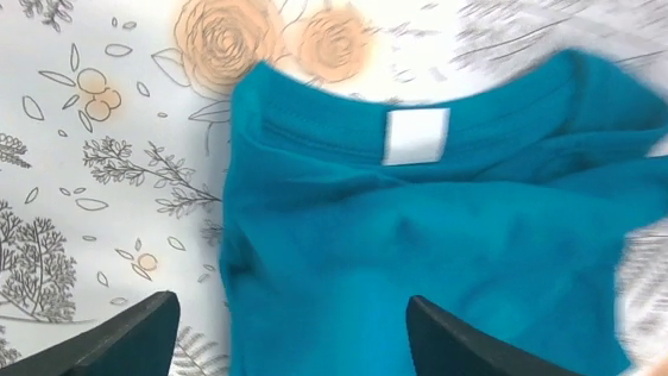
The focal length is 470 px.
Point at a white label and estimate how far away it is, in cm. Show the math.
Pixel: (416, 131)
Endpoints: (416, 108), (416, 163)
Apparent size = 163 - 108 = 55 px
True size ≈ 2.3 cm
Depth = focal length * true size / apparent size = 470 * 2.3 / 55 = 19.7 cm
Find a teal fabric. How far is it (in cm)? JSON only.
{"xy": [506, 230], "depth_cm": 17.6}
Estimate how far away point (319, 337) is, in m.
0.193
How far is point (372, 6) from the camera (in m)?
0.181
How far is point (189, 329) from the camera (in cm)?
21.0
